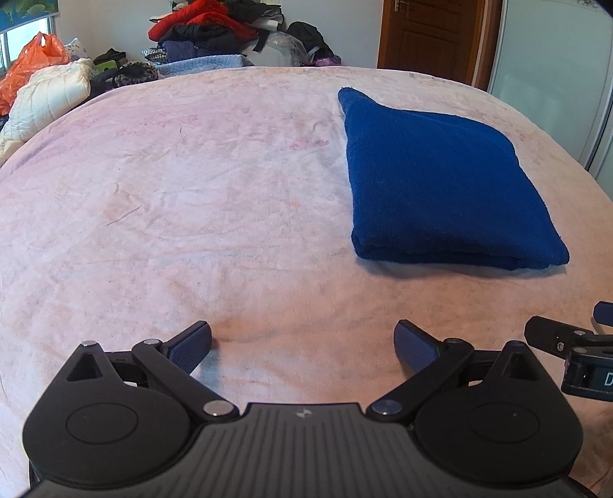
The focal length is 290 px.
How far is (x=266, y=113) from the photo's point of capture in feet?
1.273

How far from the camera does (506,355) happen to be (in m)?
0.070

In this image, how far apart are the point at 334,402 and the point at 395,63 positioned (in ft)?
8.635

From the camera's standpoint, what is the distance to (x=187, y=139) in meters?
0.331

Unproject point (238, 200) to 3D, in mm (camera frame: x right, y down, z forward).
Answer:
(-57, -48, 241)

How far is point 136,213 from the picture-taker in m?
0.229

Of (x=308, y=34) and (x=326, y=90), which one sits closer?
(x=326, y=90)

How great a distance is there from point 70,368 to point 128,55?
308.6cm

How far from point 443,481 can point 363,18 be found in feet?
8.664

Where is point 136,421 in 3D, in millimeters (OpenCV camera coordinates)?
(-38, 38, 49)

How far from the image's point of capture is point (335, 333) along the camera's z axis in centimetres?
15.9

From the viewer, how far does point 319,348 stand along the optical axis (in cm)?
15.3

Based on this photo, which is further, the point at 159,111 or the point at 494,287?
the point at 159,111

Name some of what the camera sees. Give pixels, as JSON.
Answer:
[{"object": "orange plastic bag", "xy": [35, 65]}]

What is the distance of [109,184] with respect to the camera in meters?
0.261

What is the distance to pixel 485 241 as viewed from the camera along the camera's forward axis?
0.173 metres

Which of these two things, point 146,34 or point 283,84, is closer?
point 283,84

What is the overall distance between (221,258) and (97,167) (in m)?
0.259
